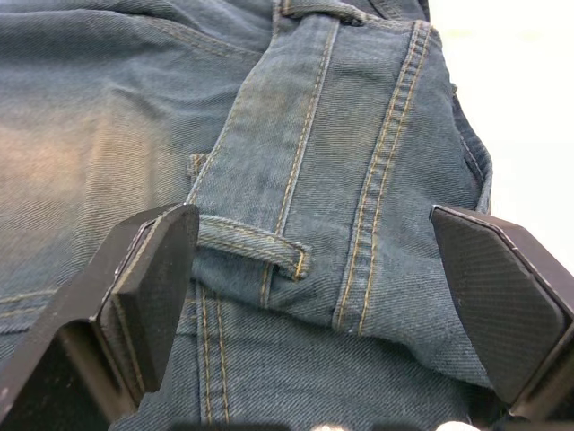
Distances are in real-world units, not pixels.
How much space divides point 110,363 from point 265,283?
3.10 inches

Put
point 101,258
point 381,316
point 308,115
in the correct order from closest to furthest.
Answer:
point 101,258
point 381,316
point 308,115

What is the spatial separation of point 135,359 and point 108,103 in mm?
180

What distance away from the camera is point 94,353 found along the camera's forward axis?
6.1 cm

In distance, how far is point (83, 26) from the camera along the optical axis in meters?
0.207

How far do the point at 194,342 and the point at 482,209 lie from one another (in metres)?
0.148

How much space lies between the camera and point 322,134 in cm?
17.9

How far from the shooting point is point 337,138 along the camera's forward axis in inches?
7.03

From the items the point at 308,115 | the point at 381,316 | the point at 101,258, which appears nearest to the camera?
the point at 101,258

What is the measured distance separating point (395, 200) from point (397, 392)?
8.2 cm

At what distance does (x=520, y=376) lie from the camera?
2.69 inches

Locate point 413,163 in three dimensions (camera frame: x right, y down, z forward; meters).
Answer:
(0.064, -0.025, 0.176)

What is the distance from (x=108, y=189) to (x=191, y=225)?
4.13 inches

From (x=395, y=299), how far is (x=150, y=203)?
0.401 ft

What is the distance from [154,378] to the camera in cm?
7.2

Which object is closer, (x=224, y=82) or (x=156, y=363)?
(x=156, y=363)

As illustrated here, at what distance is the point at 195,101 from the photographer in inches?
8.11

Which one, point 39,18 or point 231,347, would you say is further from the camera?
point 39,18

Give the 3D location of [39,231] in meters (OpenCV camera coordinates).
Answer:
(-0.120, 0.008, 0.169)

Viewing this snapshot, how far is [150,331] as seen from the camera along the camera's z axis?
0.069 meters

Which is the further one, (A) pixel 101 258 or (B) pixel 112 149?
(B) pixel 112 149

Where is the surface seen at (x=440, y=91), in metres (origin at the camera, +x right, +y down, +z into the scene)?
(0.085, -0.068, 0.193)

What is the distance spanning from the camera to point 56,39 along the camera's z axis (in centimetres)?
21.0
